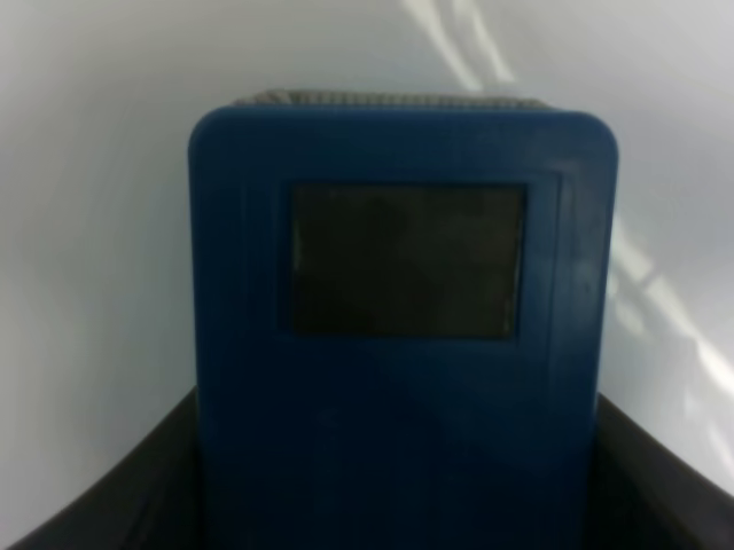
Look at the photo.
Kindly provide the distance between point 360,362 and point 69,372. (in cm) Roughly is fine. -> That's roughly 7 cm.
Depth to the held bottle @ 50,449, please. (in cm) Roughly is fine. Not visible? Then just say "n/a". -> n/a
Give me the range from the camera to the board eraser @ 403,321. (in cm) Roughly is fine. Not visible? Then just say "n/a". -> It's 9 cm away.
